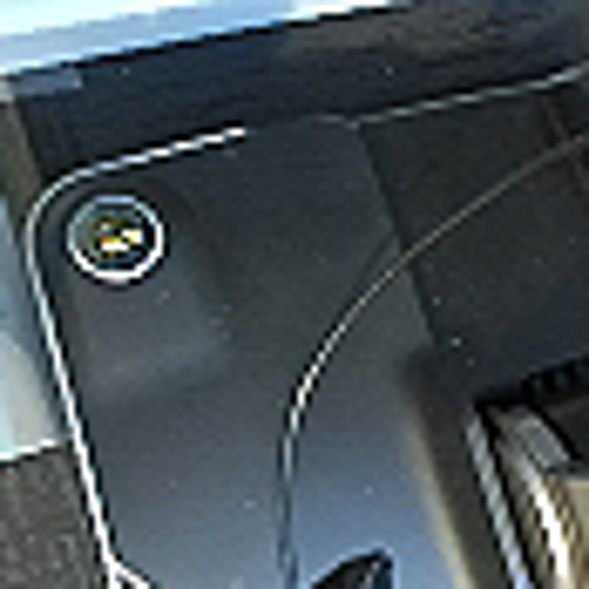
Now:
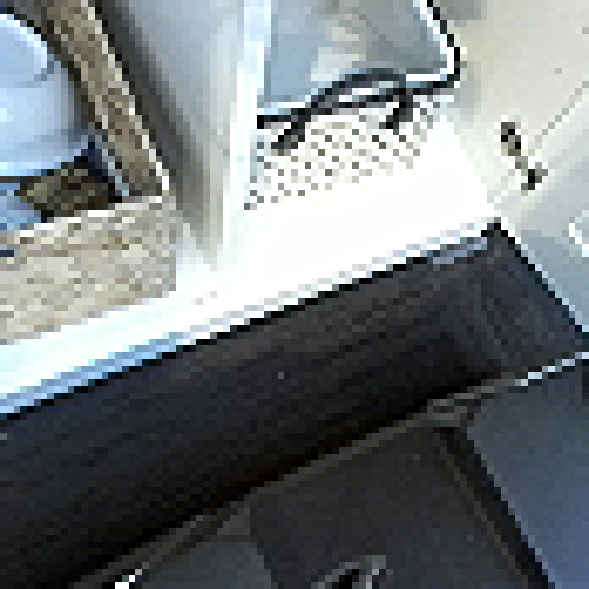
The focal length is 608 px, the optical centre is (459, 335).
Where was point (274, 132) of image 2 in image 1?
out of view
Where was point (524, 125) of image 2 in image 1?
out of view
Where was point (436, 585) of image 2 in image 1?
[527, 227]
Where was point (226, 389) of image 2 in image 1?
[333, 71]
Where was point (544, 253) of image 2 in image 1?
out of view
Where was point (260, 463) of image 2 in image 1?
hidden
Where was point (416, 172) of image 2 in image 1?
out of view
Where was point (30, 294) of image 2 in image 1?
out of view
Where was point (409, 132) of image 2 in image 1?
out of view
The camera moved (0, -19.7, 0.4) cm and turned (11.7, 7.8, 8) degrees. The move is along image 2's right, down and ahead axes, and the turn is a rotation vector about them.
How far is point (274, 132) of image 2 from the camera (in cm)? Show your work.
Match in image 1: out of view, so can't triangulate
Depth ≈ 57.5 cm
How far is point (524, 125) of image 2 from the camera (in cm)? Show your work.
Match in image 1: out of view, so can't triangulate
Depth ≈ 73.5 cm
